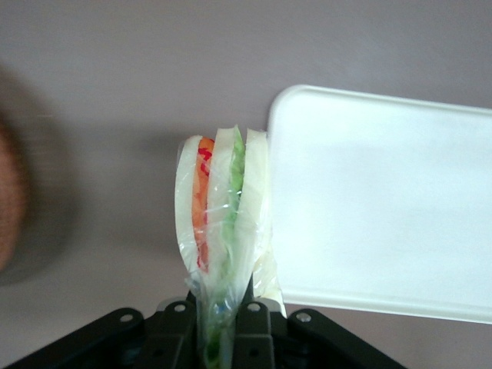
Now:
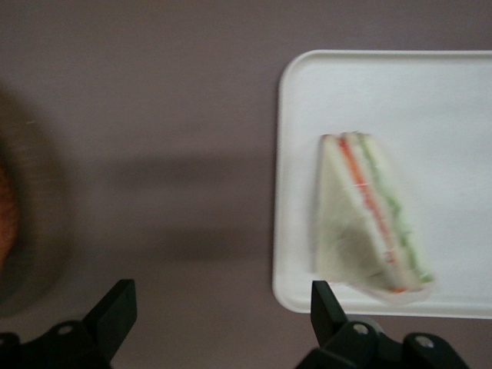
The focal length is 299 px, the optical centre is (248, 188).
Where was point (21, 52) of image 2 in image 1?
[49, 50]
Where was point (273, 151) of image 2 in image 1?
hidden
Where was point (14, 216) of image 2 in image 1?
[29, 191]
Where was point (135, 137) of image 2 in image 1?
[143, 137]
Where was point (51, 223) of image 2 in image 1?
[60, 200]
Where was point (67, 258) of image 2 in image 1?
[71, 232]
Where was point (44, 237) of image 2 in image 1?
[52, 212]
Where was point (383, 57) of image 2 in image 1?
[359, 97]
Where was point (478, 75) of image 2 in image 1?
[430, 123]
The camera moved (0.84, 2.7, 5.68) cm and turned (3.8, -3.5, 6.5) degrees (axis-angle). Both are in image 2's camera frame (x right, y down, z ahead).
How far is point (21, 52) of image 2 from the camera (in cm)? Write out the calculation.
In image 1: (49, 50)
Lens distortion: small
Without the rotation = (49, 50) rotated by (-3.8, 3.5, -6.5) degrees = (67, 99)
Shift in y = 99 - 52 = 47 px
Pixels from centre = 99 - 188 = -89 px
Depth = (focal length * move down - pixels from centre * move ahead) / shift = (299 * 2.7 - (-89) * 5.68) / 47 = (807.3 - (-505.52)) / 47 = 1312.82 / 47 = 27.9 cm
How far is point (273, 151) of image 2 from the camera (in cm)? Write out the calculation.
In image 1: hidden, so can't triangulate
Depth ≈ 29.5 cm
